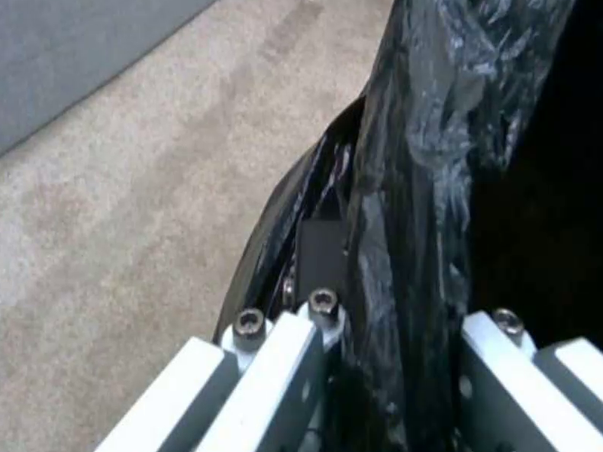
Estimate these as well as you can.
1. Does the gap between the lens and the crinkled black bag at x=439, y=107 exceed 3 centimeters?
yes
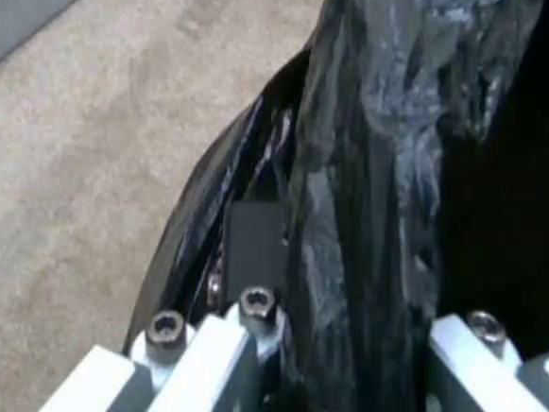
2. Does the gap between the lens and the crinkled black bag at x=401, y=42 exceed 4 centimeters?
yes
